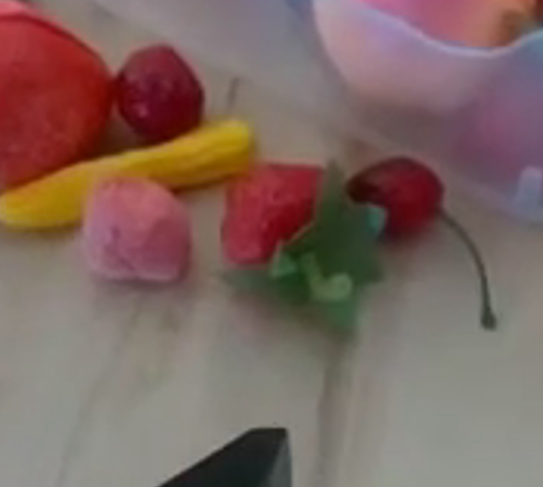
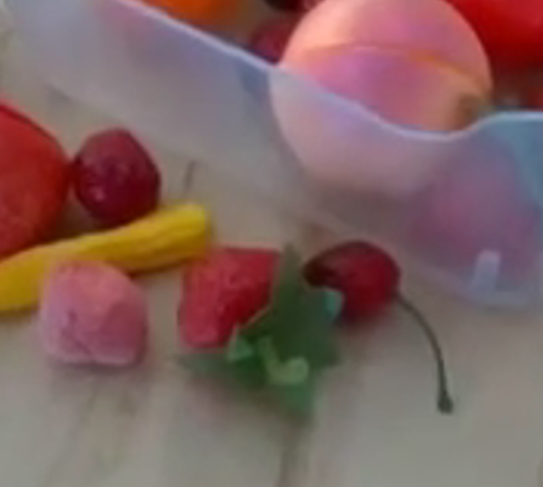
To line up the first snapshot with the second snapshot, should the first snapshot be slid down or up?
down
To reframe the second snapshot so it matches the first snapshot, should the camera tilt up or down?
down
